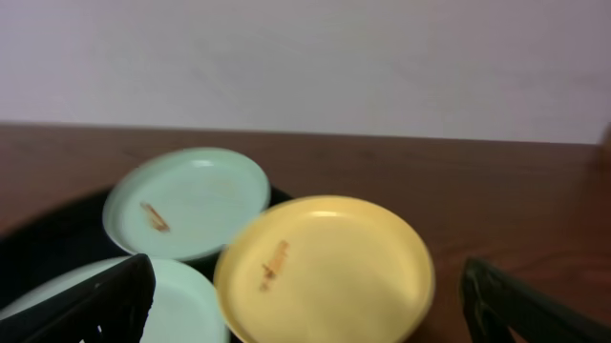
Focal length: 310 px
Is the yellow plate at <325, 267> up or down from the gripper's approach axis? down
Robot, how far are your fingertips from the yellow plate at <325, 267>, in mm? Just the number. 210
